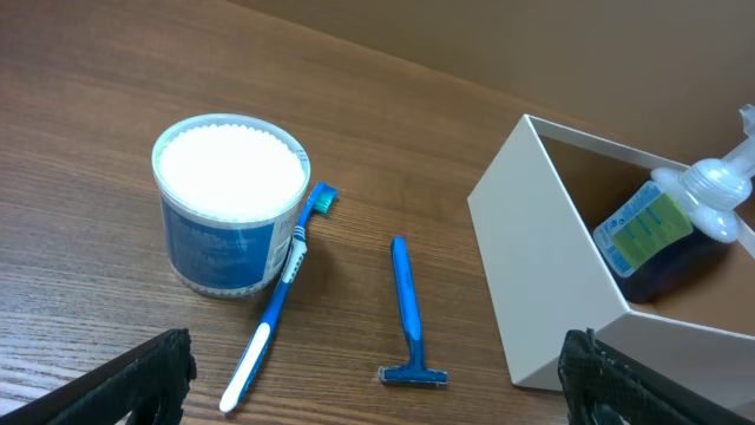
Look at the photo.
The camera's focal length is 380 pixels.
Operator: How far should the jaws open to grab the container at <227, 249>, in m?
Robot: 0.065 meters or so.
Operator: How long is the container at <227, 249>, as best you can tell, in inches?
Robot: Probably 4.2 inches.
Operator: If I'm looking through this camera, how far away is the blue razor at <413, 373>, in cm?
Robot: 23.3 centimeters from the camera.
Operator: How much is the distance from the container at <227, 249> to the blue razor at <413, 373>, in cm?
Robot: It comes to 13.2 centimeters.
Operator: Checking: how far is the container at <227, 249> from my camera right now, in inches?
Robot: Depth: 7.8 inches.
